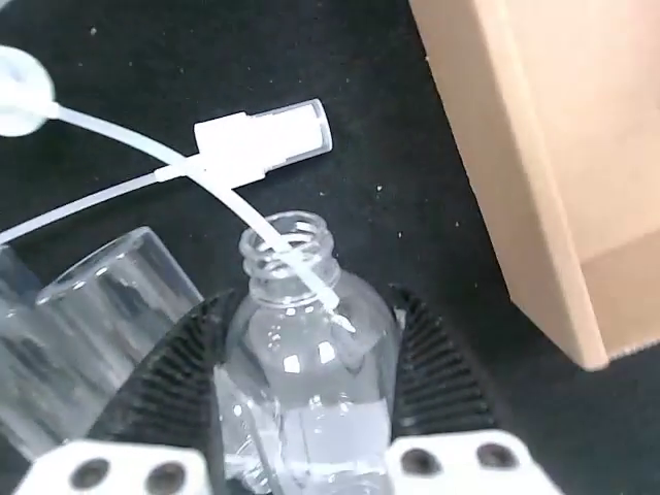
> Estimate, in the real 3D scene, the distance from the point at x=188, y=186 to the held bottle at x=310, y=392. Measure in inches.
3.8 inches or so.
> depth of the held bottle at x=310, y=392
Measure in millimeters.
Maybe 110 millimeters.
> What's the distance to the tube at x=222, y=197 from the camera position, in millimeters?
That's 161 millimeters.
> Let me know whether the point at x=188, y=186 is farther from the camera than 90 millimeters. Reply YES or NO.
YES
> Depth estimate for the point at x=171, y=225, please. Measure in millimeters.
176 millimeters, roughly.
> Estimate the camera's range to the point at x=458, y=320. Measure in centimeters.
Approximately 19.8 centimeters.
